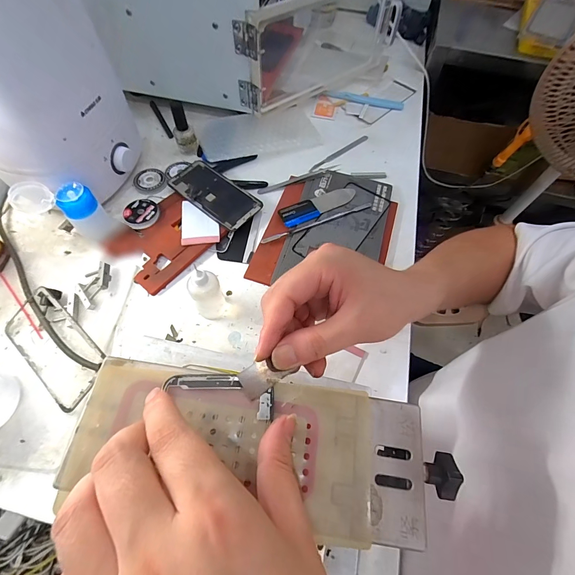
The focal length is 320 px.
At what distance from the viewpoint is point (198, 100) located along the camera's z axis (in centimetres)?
54.5

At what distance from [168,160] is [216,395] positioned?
445 millimetres

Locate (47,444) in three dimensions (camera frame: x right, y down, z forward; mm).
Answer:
(-233, 153, 308)

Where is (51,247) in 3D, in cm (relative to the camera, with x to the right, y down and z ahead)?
(-31.8, -5.4, 42.7)

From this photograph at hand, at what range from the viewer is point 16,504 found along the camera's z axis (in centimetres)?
29.1

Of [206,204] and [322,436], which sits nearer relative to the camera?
[322,436]

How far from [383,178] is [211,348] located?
36.5cm

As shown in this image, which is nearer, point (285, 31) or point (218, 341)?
point (218, 341)

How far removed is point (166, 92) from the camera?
1.793ft

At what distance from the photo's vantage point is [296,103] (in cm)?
56.3

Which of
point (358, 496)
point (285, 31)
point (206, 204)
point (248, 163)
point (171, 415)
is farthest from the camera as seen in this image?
point (285, 31)

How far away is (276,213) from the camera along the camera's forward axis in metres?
0.454

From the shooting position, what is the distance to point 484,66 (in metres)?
0.607

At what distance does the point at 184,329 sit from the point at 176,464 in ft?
0.858

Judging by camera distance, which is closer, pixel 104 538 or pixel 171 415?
pixel 104 538

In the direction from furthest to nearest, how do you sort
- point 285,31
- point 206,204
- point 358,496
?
point 285,31 > point 206,204 > point 358,496

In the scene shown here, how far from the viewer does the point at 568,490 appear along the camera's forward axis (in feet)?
0.628

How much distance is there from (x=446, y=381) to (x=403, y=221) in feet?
0.752

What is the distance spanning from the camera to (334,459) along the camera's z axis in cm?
18.5

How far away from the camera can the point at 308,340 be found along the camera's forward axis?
19.9 cm

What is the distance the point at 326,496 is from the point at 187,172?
0.455 m

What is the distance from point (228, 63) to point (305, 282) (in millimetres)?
443

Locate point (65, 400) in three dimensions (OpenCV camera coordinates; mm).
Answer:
(-228, 116, 325)
